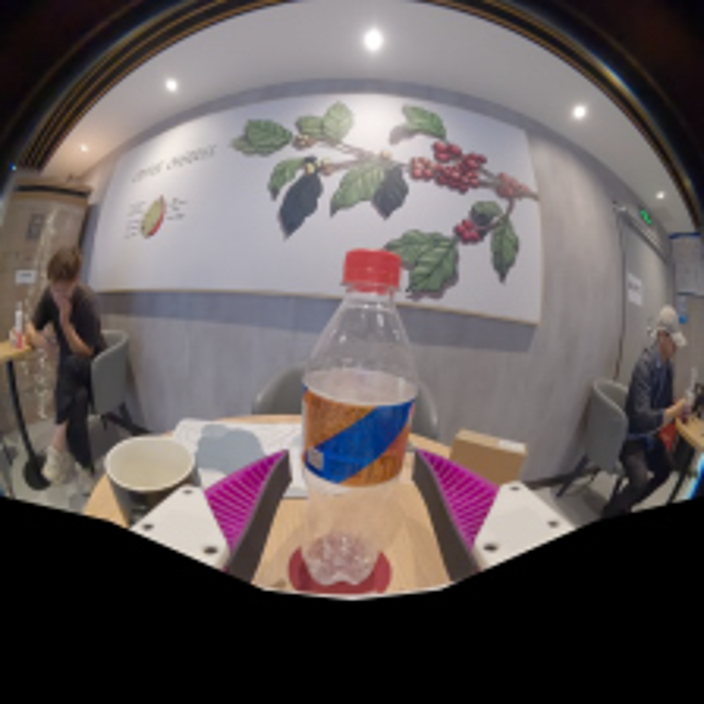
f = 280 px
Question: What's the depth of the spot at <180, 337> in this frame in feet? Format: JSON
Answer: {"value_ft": 4.4}

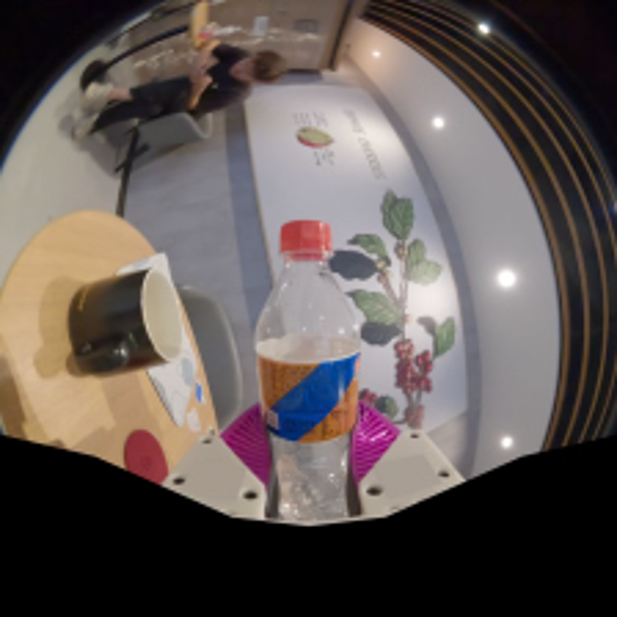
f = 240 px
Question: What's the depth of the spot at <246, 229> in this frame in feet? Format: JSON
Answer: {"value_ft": 4.3}

